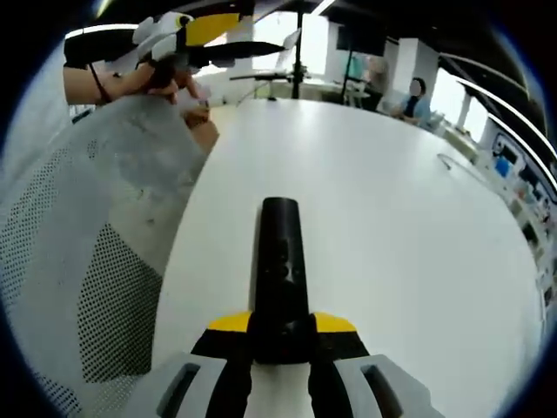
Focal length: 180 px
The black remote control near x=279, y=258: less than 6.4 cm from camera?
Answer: Nope.
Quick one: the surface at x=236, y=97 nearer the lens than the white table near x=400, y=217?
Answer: Nope.
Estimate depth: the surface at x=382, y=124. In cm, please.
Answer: 53.3
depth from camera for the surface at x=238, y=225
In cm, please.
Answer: 18.2
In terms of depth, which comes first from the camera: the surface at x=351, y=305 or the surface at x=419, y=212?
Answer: surface at x=351, y=305
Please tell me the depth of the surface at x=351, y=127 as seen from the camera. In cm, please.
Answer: 42.8
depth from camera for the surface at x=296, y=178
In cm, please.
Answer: 24.1
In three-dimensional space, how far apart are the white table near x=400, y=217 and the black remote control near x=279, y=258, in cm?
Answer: 17.6
